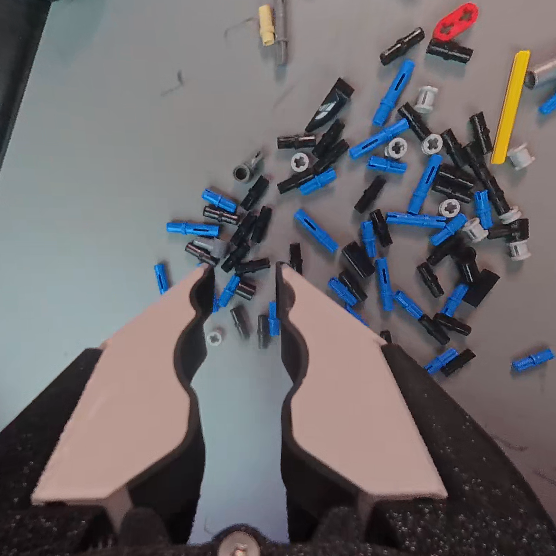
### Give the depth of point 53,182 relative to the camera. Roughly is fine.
It's about 18 centimeters away.

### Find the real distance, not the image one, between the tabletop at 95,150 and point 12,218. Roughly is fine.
Straight line: 5 centimeters.

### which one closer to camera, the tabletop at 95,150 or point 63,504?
Point 63,504 is nearer the lens.

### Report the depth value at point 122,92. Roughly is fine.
The camera is 17 centimeters from point 122,92.

